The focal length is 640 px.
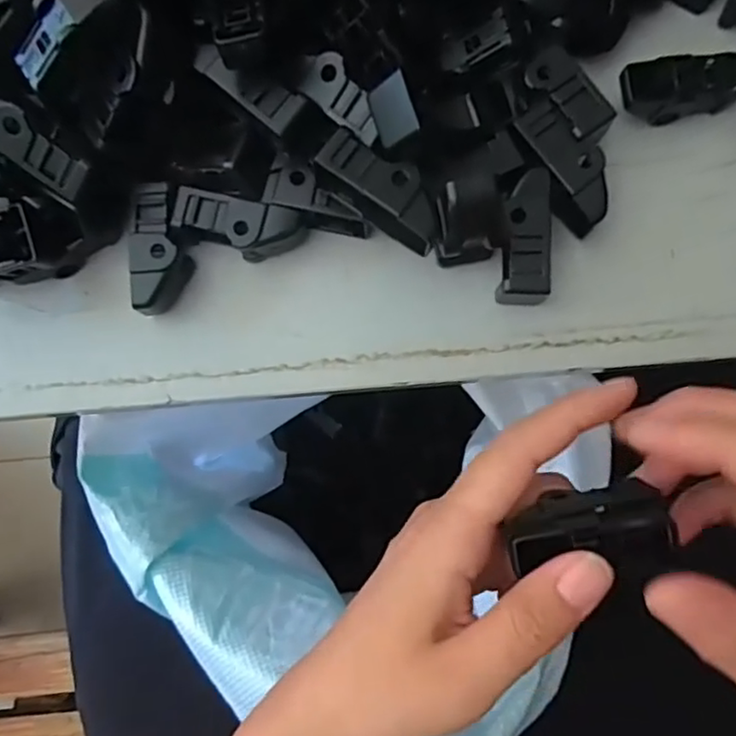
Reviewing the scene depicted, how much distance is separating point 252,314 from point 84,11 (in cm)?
11.5

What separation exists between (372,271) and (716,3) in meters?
0.170

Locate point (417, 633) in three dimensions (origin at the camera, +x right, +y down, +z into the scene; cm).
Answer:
(1.5, 8.0, 19.0)

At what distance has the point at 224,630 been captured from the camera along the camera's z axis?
0.322 metres

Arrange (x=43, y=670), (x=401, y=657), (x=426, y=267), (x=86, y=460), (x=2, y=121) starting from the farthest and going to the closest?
1. (x=43, y=670)
2. (x=86, y=460)
3. (x=426, y=267)
4. (x=2, y=121)
5. (x=401, y=657)

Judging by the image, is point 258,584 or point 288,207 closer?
point 288,207

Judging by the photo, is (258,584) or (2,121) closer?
(2,121)

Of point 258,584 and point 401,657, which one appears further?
point 258,584

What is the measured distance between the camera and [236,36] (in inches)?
7.95

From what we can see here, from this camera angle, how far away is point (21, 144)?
21.7cm

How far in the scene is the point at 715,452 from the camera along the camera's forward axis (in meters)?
0.178

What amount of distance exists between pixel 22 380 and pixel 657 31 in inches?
11.52

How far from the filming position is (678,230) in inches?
10.09

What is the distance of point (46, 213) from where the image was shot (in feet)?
0.819

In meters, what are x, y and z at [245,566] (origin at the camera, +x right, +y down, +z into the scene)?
(-0.071, 0.115, 0.364)

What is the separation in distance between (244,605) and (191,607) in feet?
0.094

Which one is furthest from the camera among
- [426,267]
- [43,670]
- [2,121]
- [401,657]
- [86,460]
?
[43,670]

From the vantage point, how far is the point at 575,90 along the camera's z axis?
0.241 meters

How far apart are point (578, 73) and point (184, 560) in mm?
300

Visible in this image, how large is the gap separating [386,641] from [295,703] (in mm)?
46

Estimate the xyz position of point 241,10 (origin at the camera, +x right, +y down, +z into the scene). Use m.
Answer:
(-0.040, -0.113, 0.207)

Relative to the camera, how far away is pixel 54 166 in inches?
8.75

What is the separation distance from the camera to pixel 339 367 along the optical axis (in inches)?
10.03
